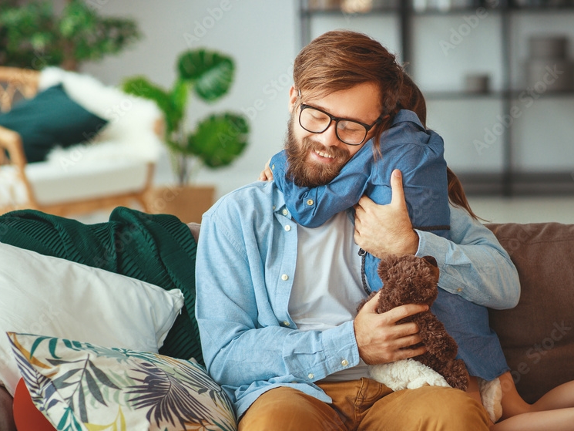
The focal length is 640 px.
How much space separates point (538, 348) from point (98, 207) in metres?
2.82

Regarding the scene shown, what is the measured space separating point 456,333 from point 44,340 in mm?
734

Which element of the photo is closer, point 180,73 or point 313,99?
point 313,99

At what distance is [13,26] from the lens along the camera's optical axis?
14.4 feet

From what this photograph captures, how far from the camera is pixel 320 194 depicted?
4.02ft

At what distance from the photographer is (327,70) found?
4.00ft

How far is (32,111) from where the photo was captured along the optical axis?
379 centimetres

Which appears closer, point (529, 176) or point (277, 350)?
point (277, 350)

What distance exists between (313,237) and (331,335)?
223 mm

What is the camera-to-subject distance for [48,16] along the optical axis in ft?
14.8

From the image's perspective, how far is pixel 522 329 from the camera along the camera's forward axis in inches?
54.8

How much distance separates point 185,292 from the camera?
1353 mm

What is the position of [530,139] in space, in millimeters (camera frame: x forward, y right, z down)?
(5132, 1990, -617)

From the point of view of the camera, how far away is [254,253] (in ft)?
4.03

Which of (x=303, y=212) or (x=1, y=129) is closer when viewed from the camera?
(x=303, y=212)

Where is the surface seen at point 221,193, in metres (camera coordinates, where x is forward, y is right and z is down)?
(5.45, -0.56, -0.18)

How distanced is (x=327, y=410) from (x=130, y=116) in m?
3.11

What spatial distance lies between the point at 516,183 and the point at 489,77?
869mm

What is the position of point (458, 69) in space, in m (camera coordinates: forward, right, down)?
(5.19, 1.41, -1.20)

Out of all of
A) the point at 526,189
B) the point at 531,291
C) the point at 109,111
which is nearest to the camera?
the point at 531,291

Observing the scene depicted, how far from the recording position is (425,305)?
109 cm

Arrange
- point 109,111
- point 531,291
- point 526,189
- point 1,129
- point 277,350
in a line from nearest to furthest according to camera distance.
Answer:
point 277,350
point 531,291
point 1,129
point 109,111
point 526,189

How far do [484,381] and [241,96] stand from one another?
15.3 ft
